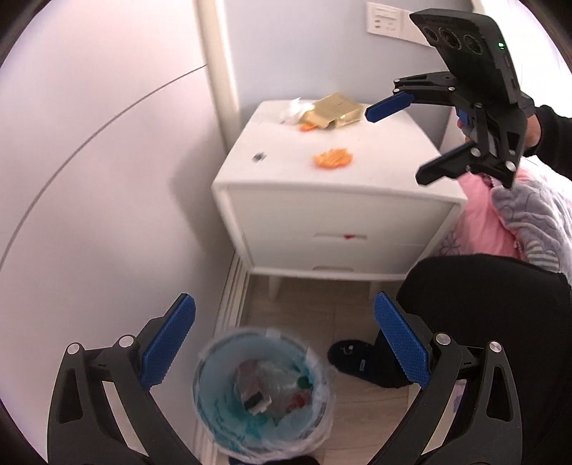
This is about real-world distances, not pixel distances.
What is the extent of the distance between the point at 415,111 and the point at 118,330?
0.79m

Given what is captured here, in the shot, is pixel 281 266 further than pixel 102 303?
Yes

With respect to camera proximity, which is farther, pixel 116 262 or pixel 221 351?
pixel 221 351

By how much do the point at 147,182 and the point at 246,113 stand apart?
1.197ft

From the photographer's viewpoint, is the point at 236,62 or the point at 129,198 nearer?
the point at 129,198

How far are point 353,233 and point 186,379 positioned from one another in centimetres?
47.9

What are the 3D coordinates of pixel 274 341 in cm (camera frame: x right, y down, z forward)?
(-2.0, 19.3, 36.8)

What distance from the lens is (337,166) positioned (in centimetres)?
29.0

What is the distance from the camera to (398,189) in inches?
10.09

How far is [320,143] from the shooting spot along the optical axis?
335 millimetres

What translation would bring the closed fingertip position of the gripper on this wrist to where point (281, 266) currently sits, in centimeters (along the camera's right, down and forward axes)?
(-0.7, 2.9, 31.3)

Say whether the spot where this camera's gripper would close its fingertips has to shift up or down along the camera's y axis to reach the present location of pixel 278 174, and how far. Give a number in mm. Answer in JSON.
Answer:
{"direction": "up", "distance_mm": 117}

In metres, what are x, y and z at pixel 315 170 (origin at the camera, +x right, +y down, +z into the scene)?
(0.041, -0.087, 0.287)

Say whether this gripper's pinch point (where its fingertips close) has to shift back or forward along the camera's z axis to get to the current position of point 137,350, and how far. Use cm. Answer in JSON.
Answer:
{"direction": "back", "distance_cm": 7.3}

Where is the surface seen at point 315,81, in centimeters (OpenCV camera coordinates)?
(7.6, -38.0, 44.5)

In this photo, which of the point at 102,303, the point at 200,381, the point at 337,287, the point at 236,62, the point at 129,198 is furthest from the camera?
the point at 337,287

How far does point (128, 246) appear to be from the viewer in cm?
25.1

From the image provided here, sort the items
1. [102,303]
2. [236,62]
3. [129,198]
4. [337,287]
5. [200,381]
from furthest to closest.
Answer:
[337,287]
[236,62]
[200,381]
[129,198]
[102,303]

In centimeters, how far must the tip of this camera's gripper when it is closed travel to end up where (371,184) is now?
19.9

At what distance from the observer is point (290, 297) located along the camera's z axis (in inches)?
28.99

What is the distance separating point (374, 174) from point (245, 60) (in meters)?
0.43

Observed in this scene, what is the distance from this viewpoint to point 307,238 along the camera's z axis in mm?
357

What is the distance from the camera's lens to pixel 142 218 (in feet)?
0.92

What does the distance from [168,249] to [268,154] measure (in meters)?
0.24

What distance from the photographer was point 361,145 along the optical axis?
0.33 metres

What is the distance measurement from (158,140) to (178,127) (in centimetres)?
6.9

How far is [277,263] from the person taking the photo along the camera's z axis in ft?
1.42
